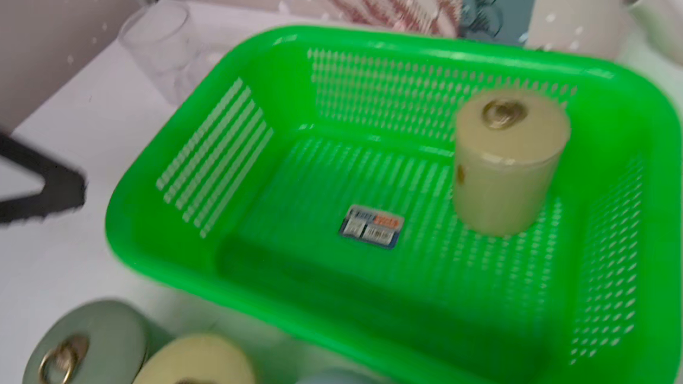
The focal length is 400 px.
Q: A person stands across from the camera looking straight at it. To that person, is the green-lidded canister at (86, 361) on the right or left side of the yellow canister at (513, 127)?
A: right
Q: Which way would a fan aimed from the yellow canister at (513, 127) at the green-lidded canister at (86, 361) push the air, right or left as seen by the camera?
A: left
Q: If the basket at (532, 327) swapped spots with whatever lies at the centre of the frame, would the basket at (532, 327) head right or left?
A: left
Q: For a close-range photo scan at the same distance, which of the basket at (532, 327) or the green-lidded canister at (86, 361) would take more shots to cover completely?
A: the basket
